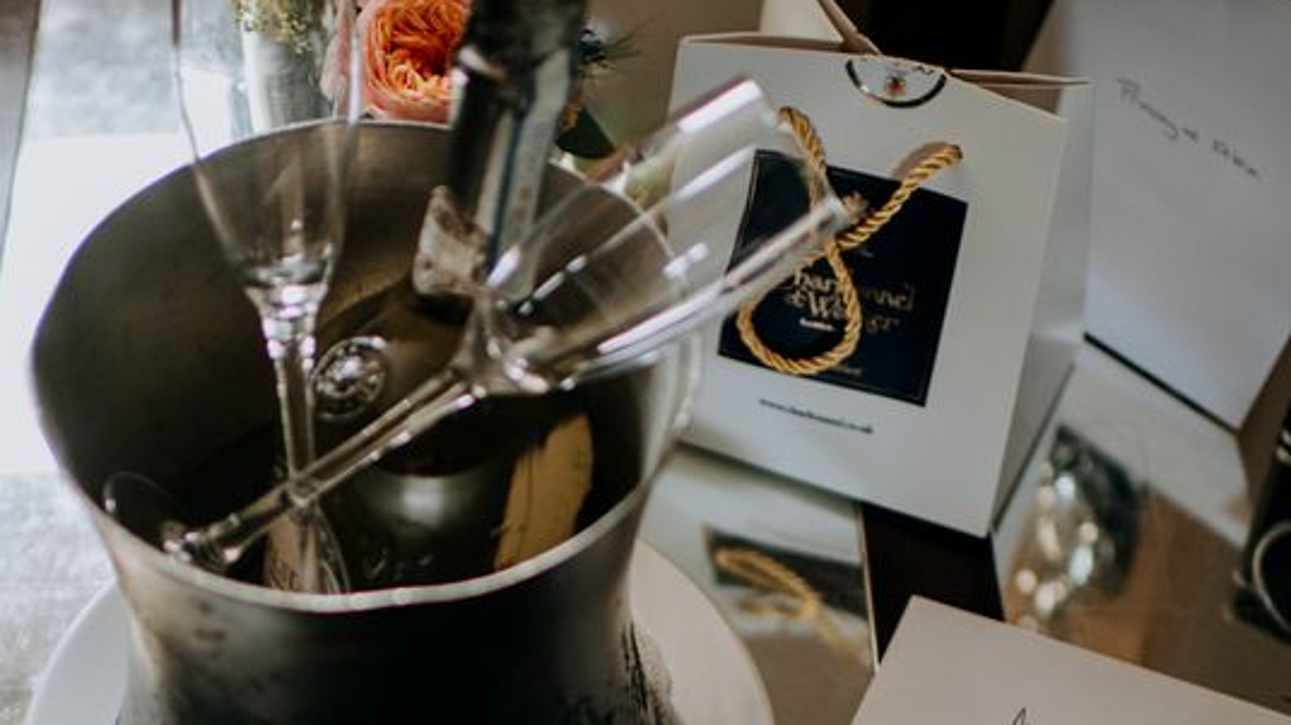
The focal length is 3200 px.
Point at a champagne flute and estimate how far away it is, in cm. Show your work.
Position in the image: (581, 297)
Opposite edges: (169, 550), (805, 152)
Apparent size = sqrt((805 - 169)**2 + (550 - 152)**2) = 750 px
Physical size ~ 21.3 cm
Distance from the camera = focal length * physical size / apparent size = 3200 * 21.3 / 750 = 90.9 cm
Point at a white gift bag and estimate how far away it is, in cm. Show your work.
Position in the image: (909, 280)
Opposite edges: (889, 507), (918, 68)
Apparent size = sqrt((918 - 889)**2 + (507 - 68)**2) = 440 px
Physical size ~ 15.1 cm
Distance from the camera = focal length * physical size / apparent size = 3200 * 15.1 / 440 = 109.8 cm
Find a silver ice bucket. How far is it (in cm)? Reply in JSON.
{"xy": [360, 694], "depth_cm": 86.6}
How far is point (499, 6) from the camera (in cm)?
83.4
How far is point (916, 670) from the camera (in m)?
1.10
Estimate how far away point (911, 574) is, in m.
1.14
